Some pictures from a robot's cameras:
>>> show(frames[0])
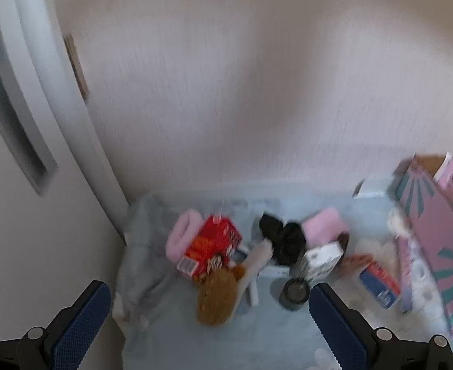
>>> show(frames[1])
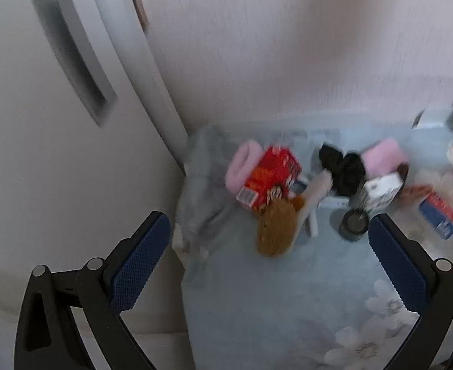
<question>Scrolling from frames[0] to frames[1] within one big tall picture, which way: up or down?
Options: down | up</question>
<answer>down</answer>
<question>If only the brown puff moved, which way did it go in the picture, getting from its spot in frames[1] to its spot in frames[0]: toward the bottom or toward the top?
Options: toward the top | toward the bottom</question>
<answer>toward the bottom</answer>
